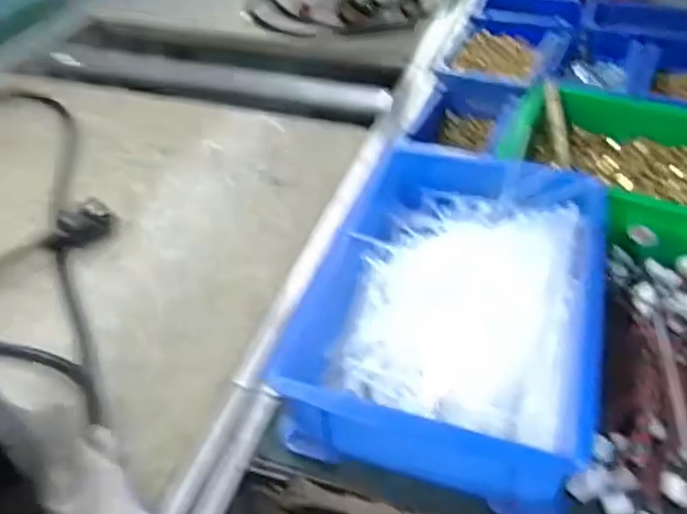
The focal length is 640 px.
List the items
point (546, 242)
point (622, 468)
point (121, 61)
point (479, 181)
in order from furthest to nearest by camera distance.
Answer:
1. point (121, 61)
2. point (479, 181)
3. point (546, 242)
4. point (622, 468)

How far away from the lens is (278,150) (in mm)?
761

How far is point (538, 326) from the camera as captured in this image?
489 mm

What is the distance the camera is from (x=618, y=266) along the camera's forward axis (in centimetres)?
55.5

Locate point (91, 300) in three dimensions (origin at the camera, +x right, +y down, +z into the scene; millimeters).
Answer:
(-233, 38, 610)

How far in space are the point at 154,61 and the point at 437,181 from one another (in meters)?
0.647

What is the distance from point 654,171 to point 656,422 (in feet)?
0.956

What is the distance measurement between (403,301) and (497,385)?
0.100 metres

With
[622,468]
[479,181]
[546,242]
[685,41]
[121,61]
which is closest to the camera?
[622,468]

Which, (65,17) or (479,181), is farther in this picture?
(65,17)

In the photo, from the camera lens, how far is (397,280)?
53.1cm

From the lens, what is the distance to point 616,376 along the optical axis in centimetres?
49.5

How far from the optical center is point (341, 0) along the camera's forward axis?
1021mm

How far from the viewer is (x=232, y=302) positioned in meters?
0.600

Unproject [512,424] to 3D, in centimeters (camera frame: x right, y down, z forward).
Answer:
(12.0, 11.7, 46.1)

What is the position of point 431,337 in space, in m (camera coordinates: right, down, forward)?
(0.069, 0.060, 0.500)

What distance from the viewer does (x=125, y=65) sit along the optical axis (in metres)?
1.029

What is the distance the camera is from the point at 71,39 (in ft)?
3.513

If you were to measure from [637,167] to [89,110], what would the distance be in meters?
0.696

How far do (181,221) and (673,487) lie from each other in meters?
0.504

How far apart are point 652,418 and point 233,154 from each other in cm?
51.6

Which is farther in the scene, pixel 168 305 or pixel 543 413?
pixel 168 305
